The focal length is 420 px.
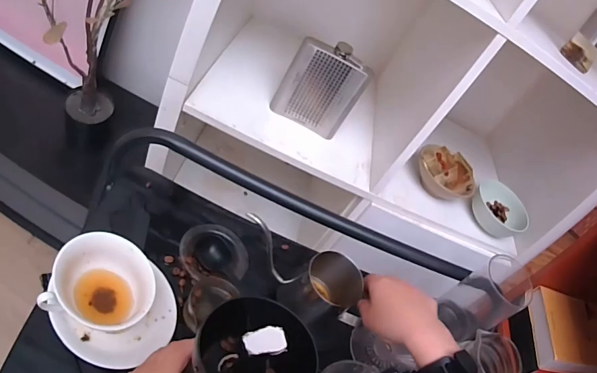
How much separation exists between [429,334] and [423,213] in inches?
16.68

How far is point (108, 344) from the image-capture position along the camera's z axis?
15.24 inches

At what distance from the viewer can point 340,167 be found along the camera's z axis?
0.713 m

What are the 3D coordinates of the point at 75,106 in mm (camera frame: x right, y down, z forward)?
(-524, -161, 854)

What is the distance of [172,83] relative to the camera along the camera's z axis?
2.014 ft

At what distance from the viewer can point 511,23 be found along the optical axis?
1.483 ft

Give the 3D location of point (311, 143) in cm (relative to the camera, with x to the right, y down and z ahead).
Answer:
(2.2, -7.5, 71.7)

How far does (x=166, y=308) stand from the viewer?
0.438m

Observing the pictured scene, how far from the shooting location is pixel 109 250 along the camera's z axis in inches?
15.49

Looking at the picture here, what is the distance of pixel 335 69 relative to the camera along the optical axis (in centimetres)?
64.3

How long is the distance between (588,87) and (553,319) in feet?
1.492

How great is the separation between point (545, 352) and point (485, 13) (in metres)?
0.605

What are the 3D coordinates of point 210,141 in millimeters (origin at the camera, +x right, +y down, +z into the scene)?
(-244, -117, 1128)

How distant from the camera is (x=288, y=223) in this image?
3.477 feet

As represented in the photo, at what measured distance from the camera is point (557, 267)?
709 millimetres

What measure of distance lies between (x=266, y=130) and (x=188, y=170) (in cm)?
38.3
